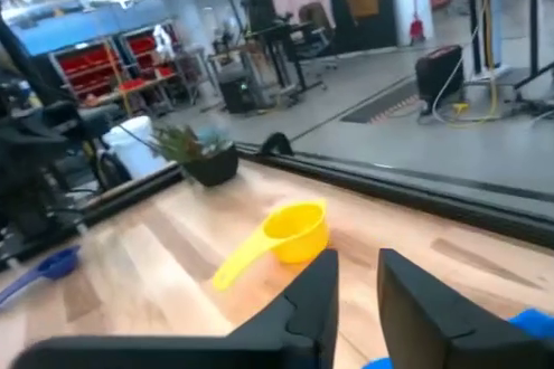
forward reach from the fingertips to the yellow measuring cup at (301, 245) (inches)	9
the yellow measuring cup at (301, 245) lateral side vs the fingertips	left
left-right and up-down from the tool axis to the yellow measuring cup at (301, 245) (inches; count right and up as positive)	(-1, -5)
